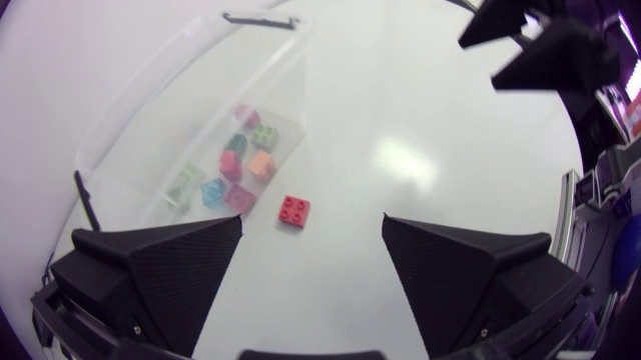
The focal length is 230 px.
[request] How far is the red brick at <292, 211> to the point at <392, 112> (inches)? A rough figure will do.
[reply] Straight-line distance, the red brick at <292, 211> to the point at <392, 112>: 9 inches.
[request] Which of the container at <151, 100> and the point at <443, 158> is the camera farther from?
[reply] Depth comparison of the container at <151, 100> and the point at <443, 158>: the farther is the point at <443, 158>.
[request] how far away is the red brick at <292, 211> from the camera in this shot
In inches, please. A rough figure will do.
[reply] The red brick at <292, 211> appears at a camera distance of 11 inches.
[request] Let me know the depth of the point at <298, 248>. In inches, please. A rough figure will do.
[reply] The point at <298, 248> appears at a camera distance of 11 inches.
[request] Which lies at the greater depth: the point at <446, 33> or the point at <269, 223>?
[reply] When the point at <446, 33> and the point at <269, 223> are compared by camera distance, the farther is the point at <446, 33>.
[request] Guess how far the point at <392, 112> is from the lens. In inches, please. A rough figure will do.
[reply] The point at <392, 112> sits 14 inches from the camera.
[request] the point at <483, 183> further from lens than the point at <441, 134>
[reply] no
